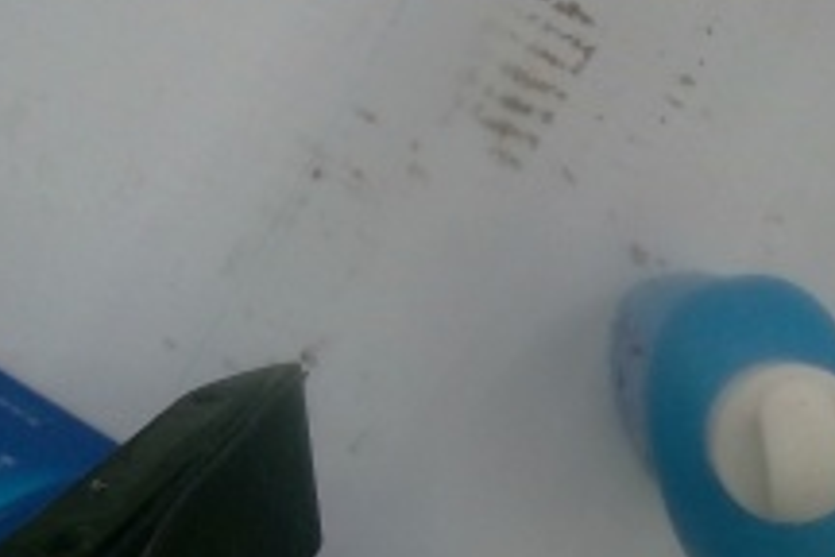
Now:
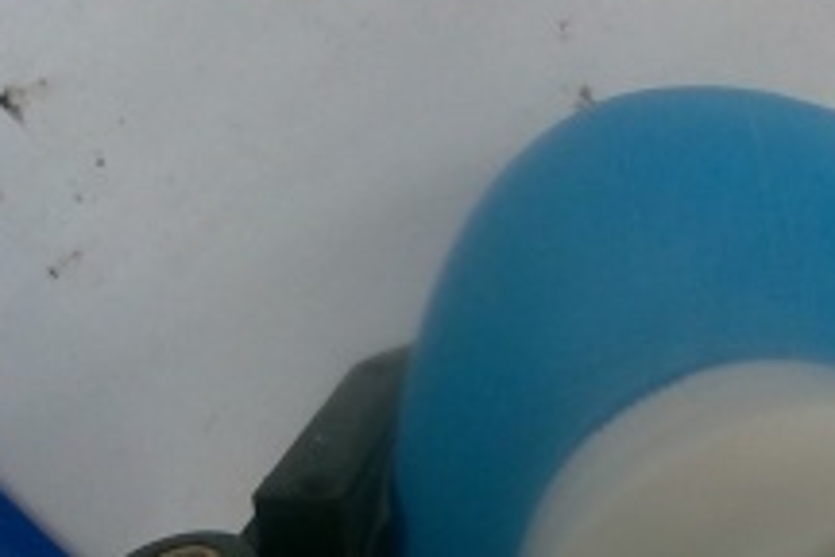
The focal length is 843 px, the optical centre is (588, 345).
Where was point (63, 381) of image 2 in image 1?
[374, 512]
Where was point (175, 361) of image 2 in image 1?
[437, 481]
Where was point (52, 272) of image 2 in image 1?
[351, 450]
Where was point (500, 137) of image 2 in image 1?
[590, 289]
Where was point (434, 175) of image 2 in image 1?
[559, 324]
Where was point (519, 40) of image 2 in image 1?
[585, 230]
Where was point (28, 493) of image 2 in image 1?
out of view
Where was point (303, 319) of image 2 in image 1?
[505, 432]
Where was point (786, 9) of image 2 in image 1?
[735, 162]
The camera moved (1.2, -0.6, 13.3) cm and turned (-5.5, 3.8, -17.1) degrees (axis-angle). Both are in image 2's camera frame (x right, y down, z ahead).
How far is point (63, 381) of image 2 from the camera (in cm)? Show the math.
Same point in image 1: (374, 512)
Lens distortion: small
Corrected for the turn = (374, 512) rotated by (5.5, -3.8, 17.1) degrees = (288, 354)
Disparity in x = 288 - 63 = 225 px
Pixels from centre = 288 - 588 = -300 px
Depth = (focal length · move right - pixels from centre · move ahead) / disparity = (843 · 1.2 - (-300) · 13.3) / 225 = (1011.6 - (-3990)) / 225 = 5001.6 / 225 = 22.2 cm
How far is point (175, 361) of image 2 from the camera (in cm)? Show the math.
Same point in image 1: (437, 481)
Lens distortion: small
Corrected for the turn = (437, 481) rotated by (5.5, -3.8, 17.1) degrees = (359, 343)
Disparity in x = 359 - 175 = 184 px
Pixels from centre = 359 - 588 = -229 px
Depth = (focal length · move right - pixels from centre · move ahead) / disparity = (843 · 1.2 - (-229) · 13.3) / 184 = (1011.6 - (-3045.7)) / 184 = 4057.3 / 184 = 22.1 cm
